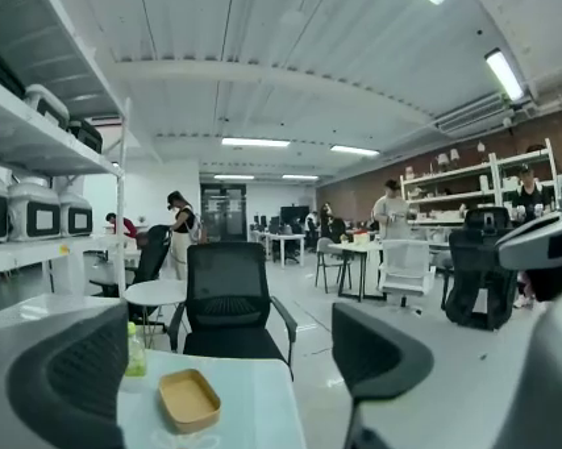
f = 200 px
Estimate the camera's range to the spot at <248, 245>. In feet, please.
~4.0 ft
How much distance lies between the spot at <244, 140> and the spot at <391, 258>, point to point in feet?
~8.7 ft
The spot at <391, 258> vs the spot at <321, 314>: is the first one nearer the camera? True or false?
True
I want to know how far the spot at <399, 162> is from the camera. In feet, please.
~15.4 ft
Is the spot at <187, 44> further away from the camera than the spot at <244, 140>? True or false?
False
Can you tell if the spot at <269, 169> is more than 35 ft away from the camera? True or false?
False
